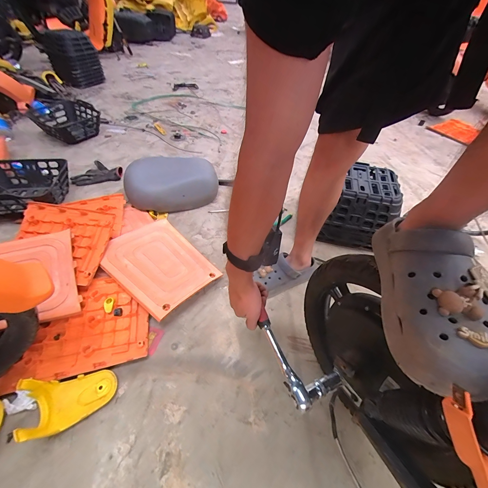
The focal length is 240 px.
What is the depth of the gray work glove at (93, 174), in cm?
110.5
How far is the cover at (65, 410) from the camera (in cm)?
50.8
